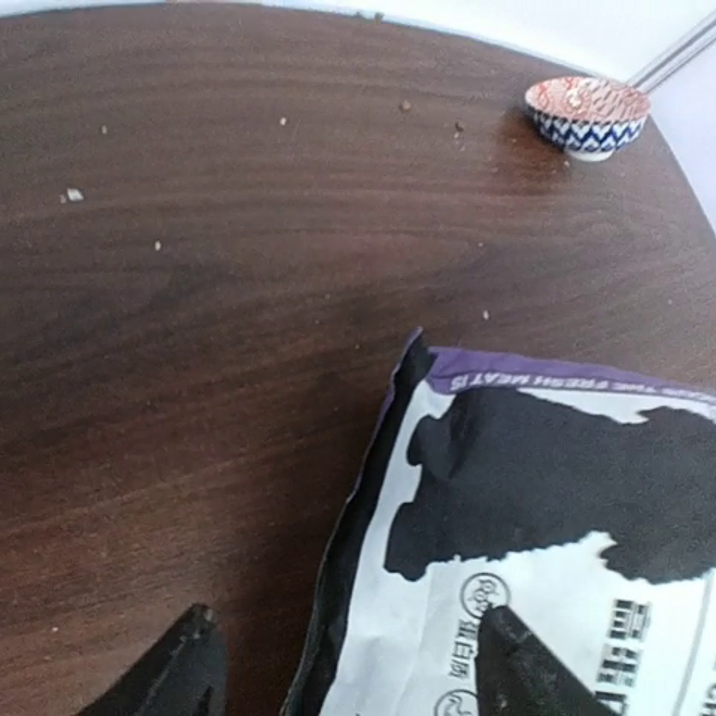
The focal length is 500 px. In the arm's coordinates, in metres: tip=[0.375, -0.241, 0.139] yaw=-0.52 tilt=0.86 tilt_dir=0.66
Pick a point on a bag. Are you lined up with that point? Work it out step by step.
Bag: pixel (606, 503)
Going straight down, the gripper lands at: (231, 584)
Offset right in the image ≈ 0.104 m
Offset up in the image ≈ 0.028 m
Image right, in the arm's axes = (cos(yaw), sin(yaw)) = (cos(-0.52), sin(-0.52)) = (0.868, -0.497)
Image up, in the arm's axes = (-sin(yaw), cos(yaw)) = (0.497, 0.868)
Move = offset right × image right + offset up × image up = 0.104 × (0.868, -0.497) + 0.028 × (0.497, 0.868) = (0.104, -0.027) m
New position = tip + move = (0.375, -0.241) + (0.104, -0.027) = (0.479, -0.268) m
Distance to move = √(0.104² + (-0.027)²) = 0.107 m
Lined up (within 0.02 m)? 0.107 ≥ 0.02, so no
